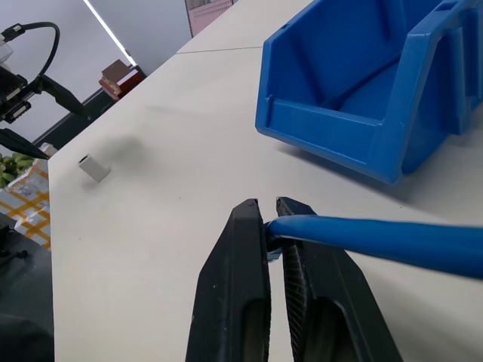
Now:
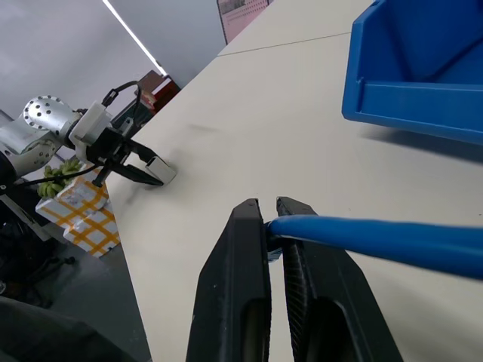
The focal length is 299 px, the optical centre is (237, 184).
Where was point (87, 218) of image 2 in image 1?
[42, 210]
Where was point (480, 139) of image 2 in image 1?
[352, 165]
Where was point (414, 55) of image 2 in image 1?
[325, 76]
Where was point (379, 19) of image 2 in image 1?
[288, 41]
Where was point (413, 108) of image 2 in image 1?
[308, 129]
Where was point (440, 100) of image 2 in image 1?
[326, 125]
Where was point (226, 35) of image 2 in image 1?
[192, 31]
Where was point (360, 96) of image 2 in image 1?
[269, 113]
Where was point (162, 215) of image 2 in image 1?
[95, 215]
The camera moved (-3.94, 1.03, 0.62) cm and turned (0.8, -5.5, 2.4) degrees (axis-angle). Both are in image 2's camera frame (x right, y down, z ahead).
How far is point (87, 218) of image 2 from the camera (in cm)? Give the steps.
Match in image 1: (42, 210)
Lens distortion: small
Corrected for the turn = (42, 210) rotated by (-0.8, 5.5, -2.4) degrees = (82, 220)
Disparity in x = 82 - 87 = -5 px, too small to triangulate
Estimated depth ≈ 156.3 cm
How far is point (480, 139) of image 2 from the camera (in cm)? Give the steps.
Match in image 1: (352, 165)
Lens distortion: small
Corrected for the turn = (352, 165) rotated by (-0.8, 5.5, -2.4) degrees = (385, 163)
Disparity in x = 385 - 480 = -95 px
Pixels from centre = 385 - 237 = 148 px
Depth = (focal length × move right - pixels from centre × move ahead) / disparity = (299 × (-3.94) - 148 × 0.62) / (-95) = (-1178.06 - 91.76) / (-95) = -1269.82 / (-95) = 13.4 cm
